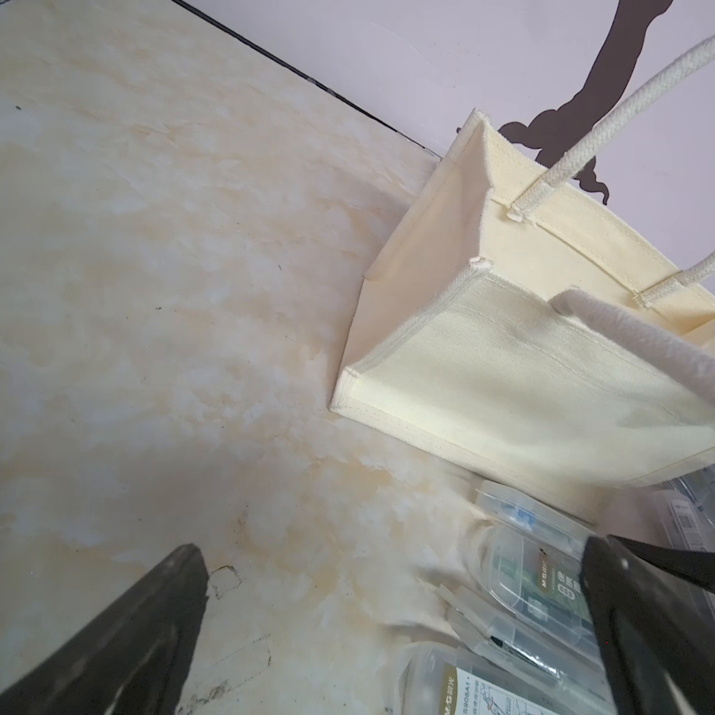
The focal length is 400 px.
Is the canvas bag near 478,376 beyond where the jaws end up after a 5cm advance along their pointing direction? Yep.
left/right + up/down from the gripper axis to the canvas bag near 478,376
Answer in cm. Right 4.9cm, then down 2.6cm.
